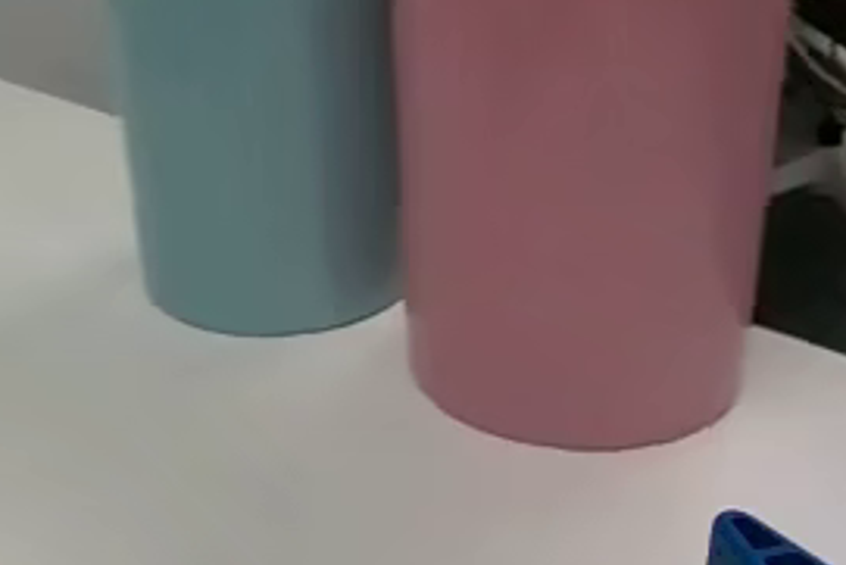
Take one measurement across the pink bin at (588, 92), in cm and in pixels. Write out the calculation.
Real span ≈ 14.3 cm
Edge pixels: (401, 143), (772, 143)
Apparent span = 772 - 401 = 371 px
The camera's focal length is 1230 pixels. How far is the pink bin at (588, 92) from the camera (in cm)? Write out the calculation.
Distance = focal length × real span / apparent span = 1230 × 14.3 / 371 = 47.4 cm
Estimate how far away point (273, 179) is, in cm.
56.9
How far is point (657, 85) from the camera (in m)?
0.430
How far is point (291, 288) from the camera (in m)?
0.593
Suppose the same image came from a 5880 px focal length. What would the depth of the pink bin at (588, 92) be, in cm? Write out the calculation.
Distance = focal length × real span / apparent span = 5880 × 14.3 / 371 = 226.6 cm
